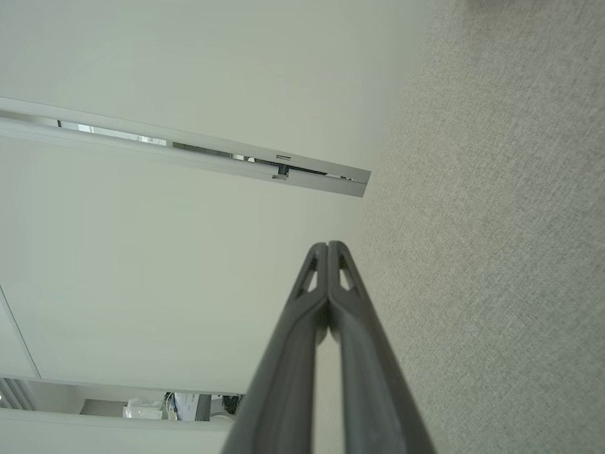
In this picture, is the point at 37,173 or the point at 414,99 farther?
the point at 37,173

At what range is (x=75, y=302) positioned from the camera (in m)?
0.993

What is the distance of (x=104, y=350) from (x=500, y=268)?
130.4 cm

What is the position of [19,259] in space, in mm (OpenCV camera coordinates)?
(-808, 93, 901)

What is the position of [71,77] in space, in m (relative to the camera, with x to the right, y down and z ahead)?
(-0.479, -0.311, 0.649)

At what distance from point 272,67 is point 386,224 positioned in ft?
1.559

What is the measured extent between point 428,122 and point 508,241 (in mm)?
159

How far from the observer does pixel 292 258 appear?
914mm

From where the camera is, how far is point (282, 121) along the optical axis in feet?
2.321

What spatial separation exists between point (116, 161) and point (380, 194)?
0.667m

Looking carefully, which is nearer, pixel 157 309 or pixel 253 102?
pixel 253 102

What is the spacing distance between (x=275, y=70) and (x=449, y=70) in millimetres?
463

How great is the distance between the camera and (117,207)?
0.819m

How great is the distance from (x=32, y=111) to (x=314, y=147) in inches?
24.62

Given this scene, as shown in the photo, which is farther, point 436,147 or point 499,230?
point 436,147

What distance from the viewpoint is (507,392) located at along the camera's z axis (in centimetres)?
16.4

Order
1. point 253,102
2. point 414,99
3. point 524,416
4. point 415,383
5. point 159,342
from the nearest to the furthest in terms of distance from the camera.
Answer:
point 524,416
point 415,383
point 414,99
point 253,102
point 159,342

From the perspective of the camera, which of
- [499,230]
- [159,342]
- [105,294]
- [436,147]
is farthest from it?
[159,342]

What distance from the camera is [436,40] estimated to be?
311 millimetres

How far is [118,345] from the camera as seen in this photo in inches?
43.25

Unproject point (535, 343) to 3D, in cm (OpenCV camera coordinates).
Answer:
(12.0, 6.0, 15.2)

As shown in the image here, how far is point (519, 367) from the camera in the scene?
15.9cm

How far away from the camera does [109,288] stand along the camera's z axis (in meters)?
0.964
